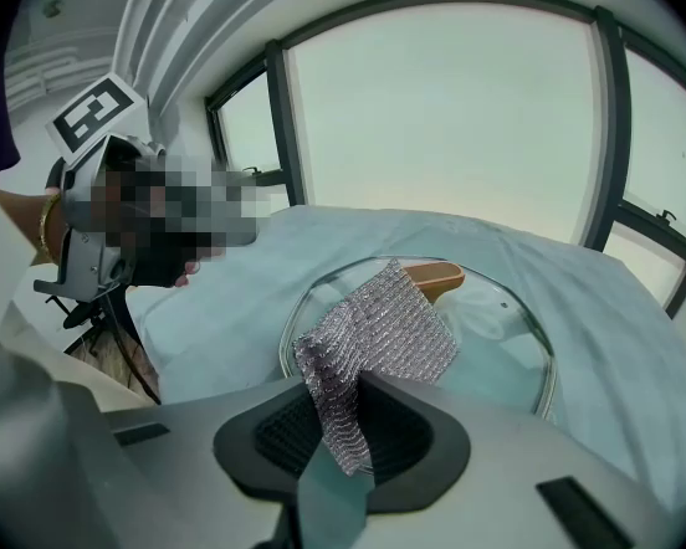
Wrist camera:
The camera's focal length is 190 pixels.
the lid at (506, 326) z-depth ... 18.1 centimeters
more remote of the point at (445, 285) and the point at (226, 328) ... the point at (226, 328)
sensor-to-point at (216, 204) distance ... 11.0 centimeters
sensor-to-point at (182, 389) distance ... 14.5 centimeters
